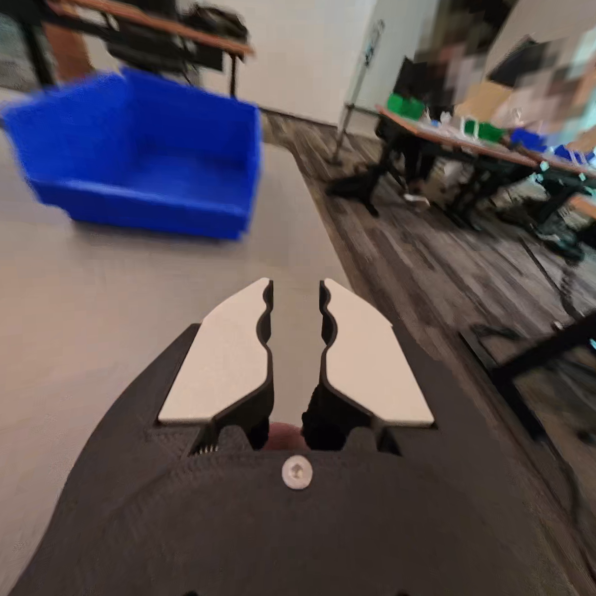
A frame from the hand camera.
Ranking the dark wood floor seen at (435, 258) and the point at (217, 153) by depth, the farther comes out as the dark wood floor seen at (435, 258).
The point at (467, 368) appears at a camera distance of 1.26 metres.
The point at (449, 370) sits 1.23 metres from the camera.
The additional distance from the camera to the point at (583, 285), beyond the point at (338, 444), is 2.14 metres.
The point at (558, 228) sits 3.02 metres from the camera.
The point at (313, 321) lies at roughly 0.26 metres from the camera.
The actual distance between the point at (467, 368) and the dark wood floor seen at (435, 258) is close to 1.02 metres.
